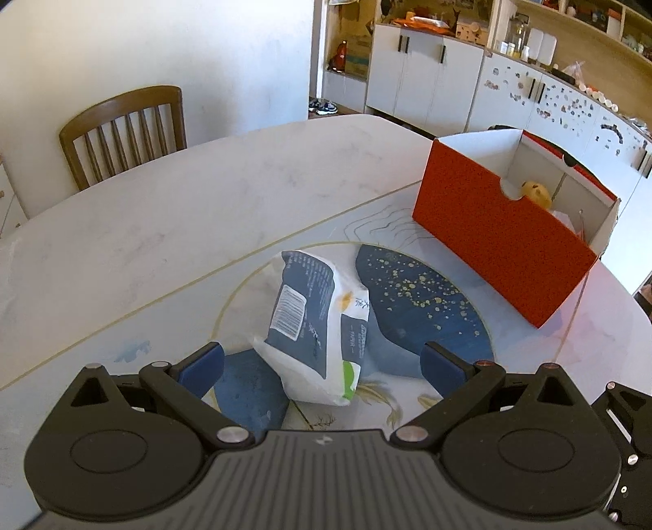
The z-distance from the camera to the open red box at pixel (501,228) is 26.5 cm.
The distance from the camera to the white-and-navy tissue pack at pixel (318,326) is 20.0 cm.
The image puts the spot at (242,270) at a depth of 29.1 cm.
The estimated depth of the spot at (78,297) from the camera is 24.9 cm.
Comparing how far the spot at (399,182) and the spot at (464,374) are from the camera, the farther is the spot at (399,182).
